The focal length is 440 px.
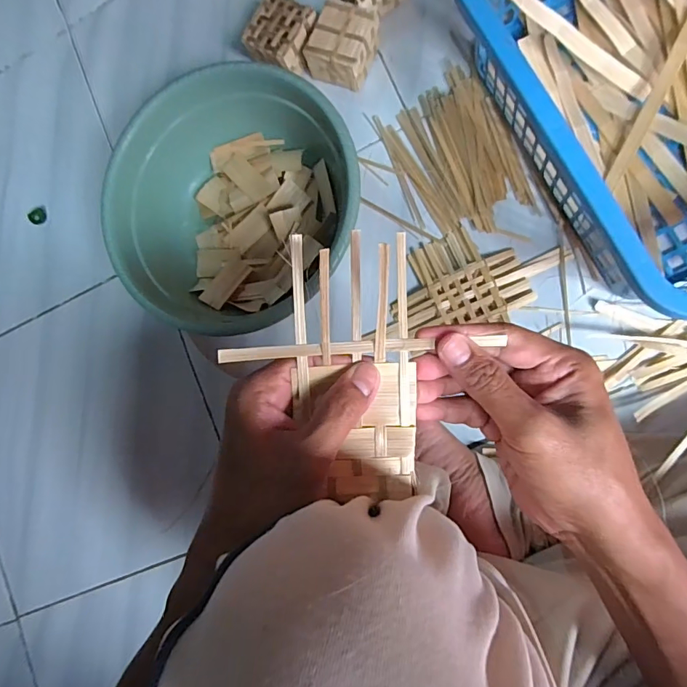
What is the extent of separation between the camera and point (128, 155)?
1.675 ft

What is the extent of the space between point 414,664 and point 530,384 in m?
0.17

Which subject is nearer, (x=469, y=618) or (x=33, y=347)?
(x=469, y=618)

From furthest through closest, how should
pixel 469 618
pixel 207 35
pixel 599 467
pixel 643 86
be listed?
pixel 207 35 > pixel 643 86 > pixel 599 467 > pixel 469 618

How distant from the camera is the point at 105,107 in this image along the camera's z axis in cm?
63.3

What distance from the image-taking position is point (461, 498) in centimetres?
46.8

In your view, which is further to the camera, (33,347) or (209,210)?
(33,347)

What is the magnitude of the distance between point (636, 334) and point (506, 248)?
172 mm

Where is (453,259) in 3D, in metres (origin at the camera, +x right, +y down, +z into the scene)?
(0.132, -0.101, 0.536)

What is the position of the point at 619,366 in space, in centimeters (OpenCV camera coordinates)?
(31.1, 2.6, 50.7)

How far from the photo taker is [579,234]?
50.5cm

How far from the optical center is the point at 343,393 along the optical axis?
0.771ft

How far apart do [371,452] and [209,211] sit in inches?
18.01

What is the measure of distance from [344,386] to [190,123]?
457 millimetres

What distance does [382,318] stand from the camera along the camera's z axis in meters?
0.24

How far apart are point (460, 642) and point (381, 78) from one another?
0.61 m

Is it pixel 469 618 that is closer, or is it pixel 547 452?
pixel 469 618

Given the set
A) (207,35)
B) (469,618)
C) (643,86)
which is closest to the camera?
(469,618)

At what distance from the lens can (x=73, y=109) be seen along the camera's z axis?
0.64 meters

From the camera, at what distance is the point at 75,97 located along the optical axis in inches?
25.05

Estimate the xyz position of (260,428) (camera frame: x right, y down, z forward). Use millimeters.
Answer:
(-44, 45, 235)

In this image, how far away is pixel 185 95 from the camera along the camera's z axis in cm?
50.9

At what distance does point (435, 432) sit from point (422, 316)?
0.14 m
